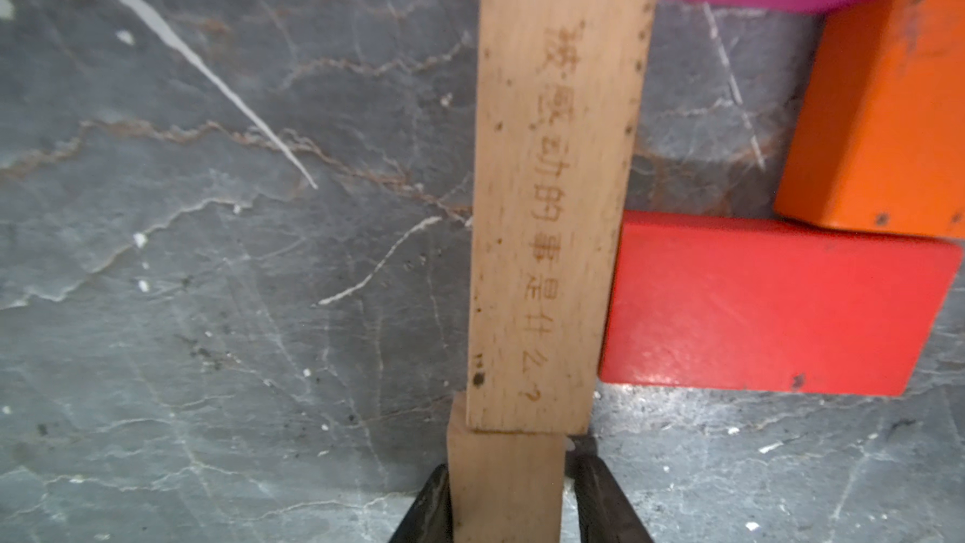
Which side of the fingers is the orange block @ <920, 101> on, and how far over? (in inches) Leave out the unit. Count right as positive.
2.4
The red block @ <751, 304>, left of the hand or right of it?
right
